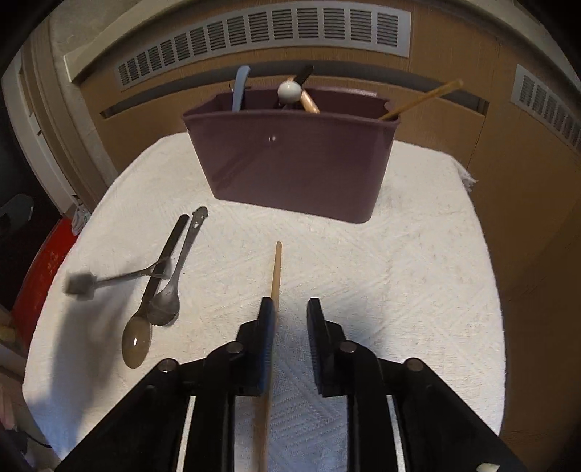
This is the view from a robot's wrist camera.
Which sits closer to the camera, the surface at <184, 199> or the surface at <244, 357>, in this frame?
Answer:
the surface at <244, 357>
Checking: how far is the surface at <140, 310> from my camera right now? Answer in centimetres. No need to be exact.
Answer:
approx. 16 centimeters
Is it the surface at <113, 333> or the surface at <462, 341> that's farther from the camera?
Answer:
the surface at <113, 333>
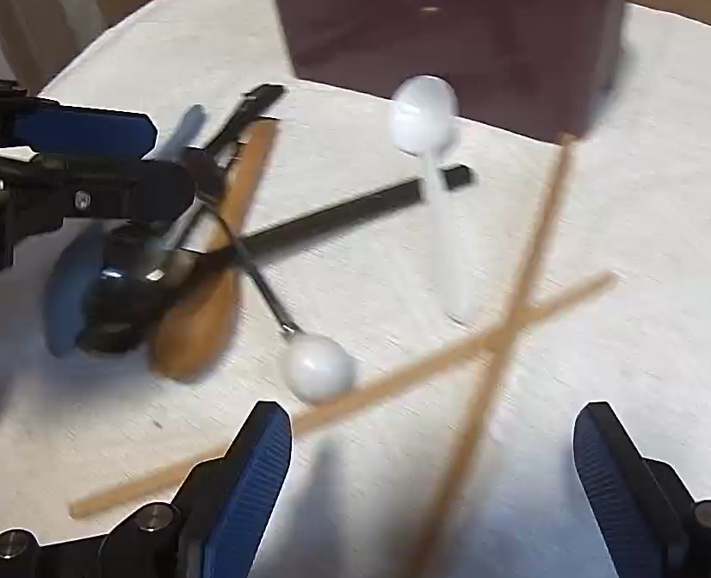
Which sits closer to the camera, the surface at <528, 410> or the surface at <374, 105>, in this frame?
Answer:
the surface at <528, 410>
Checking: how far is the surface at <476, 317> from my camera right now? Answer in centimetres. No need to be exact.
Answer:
approx. 17 centimeters
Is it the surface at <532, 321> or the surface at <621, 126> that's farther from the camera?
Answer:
the surface at <621, 126>
